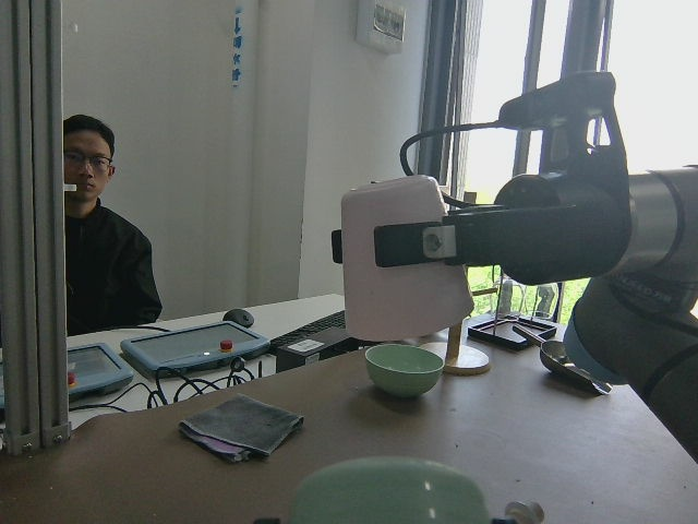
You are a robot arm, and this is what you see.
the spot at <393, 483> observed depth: 5.4 in
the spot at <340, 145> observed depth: 106.9 in
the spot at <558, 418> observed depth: 31.3 in
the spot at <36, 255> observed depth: 22.5 in
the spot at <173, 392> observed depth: 40.0 in
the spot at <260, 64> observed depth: 103.0 in
